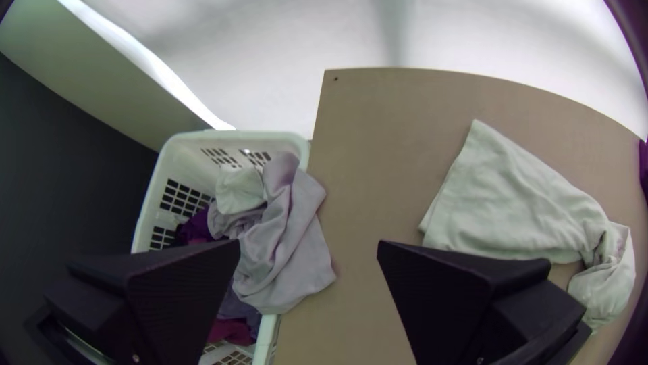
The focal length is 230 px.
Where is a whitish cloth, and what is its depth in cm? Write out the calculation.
Location: (239, 184)
Edges: (237, 170), (240, 211)
Apparent size = √((240 − 237)² + (211 − 170)²) = 41 px
True size ≈ 9.0 cm
Depth = focal length × true size ÷ apparent size = 230 × 9.0 ÷ 41 = 50.5 cm
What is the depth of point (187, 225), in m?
0.536
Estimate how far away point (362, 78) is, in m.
0.353
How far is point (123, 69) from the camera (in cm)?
41.1
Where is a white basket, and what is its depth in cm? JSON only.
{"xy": [196, 151], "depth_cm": 52.4}
